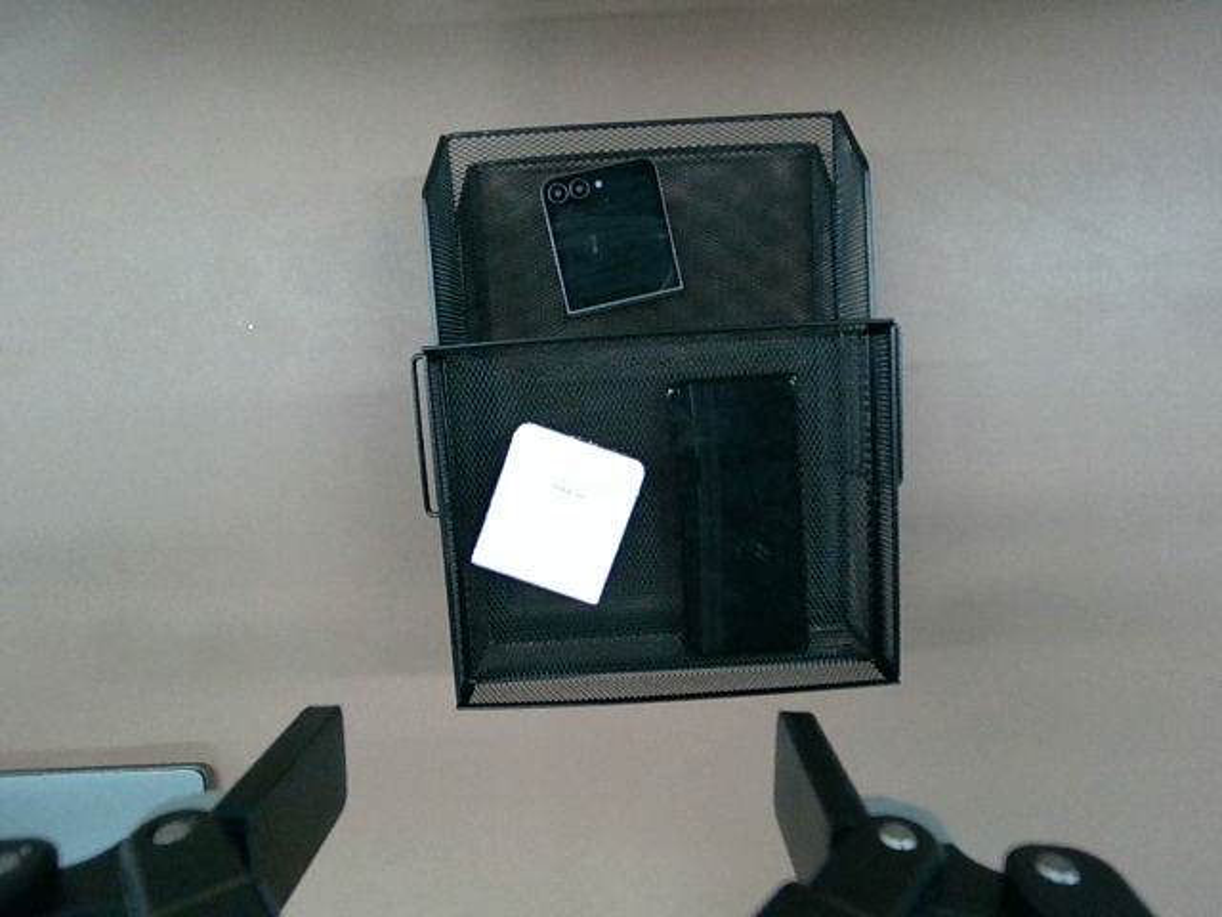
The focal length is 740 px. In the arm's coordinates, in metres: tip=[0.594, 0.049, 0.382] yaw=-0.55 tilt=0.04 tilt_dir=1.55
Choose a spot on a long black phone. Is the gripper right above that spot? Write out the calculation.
Long black phone: pixel (741, 512)
Where the gripper would land: (600, 533)
Gap right in the picture: about 0.078 m
Gap up in the picture: about 0.009 m
Picture right, in the arm's axes = (cos(yaw), sin(yaw)) = (cos(-0.55), sin(-0.55)) = (0.853, -0.523)
Picture up, in the arm's axes = (-sin(yaw), cos(yaw)) = (0.523, 0.853)
Move = gap right * picture right + gap up * picture up = 0.078 * (0.853, -0.523) + 0.009 * (0.523, 0.853) = (0.071, -0.033) m
New position = tip + move = (0.594, 0.049) + (0.071, -0.033) = (0.665, 0.016) m
Length of the move = sqrt(0.071^2 + (-0.033)^2) = 0.078 m
Lined up (within 0.02 m)? 0.078 >= 0.02, so no
